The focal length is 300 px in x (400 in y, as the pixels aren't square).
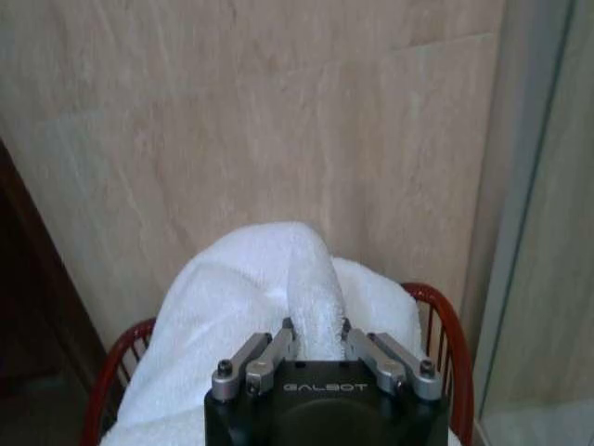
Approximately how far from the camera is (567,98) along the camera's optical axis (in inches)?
10.23

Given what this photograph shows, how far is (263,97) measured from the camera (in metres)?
0.29

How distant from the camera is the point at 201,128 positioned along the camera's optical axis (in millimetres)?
300

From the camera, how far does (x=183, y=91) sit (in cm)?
28.6

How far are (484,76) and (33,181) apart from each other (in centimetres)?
46.7

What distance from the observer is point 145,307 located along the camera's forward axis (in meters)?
0.38

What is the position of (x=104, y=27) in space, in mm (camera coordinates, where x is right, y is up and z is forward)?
(-173, 130, 263)

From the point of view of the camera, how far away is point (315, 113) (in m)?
0.30

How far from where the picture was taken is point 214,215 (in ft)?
1.10

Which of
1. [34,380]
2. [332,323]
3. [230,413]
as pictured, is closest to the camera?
[230,413]

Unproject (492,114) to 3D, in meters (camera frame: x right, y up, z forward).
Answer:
(0.194, 0.083, 0.303)

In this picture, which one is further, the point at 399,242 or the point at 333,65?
the point at 399,242

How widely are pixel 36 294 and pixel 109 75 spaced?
0.703ft

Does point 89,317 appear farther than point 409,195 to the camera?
Yes

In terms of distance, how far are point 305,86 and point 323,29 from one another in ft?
0.13

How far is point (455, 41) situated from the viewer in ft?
0.92

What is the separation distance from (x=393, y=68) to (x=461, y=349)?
0.21 metres

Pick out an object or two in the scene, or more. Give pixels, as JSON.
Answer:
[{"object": "towel", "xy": [311, 296]}]
